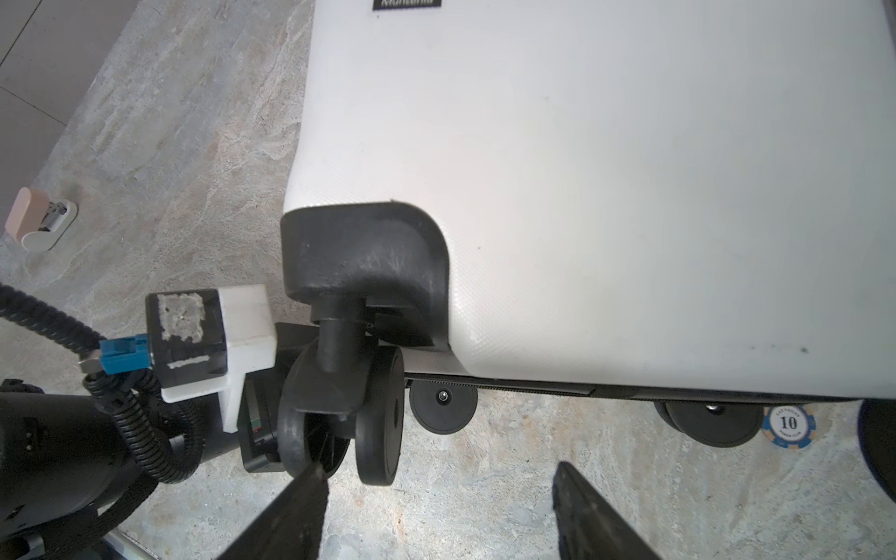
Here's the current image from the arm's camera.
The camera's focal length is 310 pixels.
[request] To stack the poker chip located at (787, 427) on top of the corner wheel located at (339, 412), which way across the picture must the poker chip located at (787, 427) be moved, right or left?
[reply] Left
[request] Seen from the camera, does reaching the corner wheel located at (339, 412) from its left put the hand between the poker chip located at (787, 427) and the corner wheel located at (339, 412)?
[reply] No
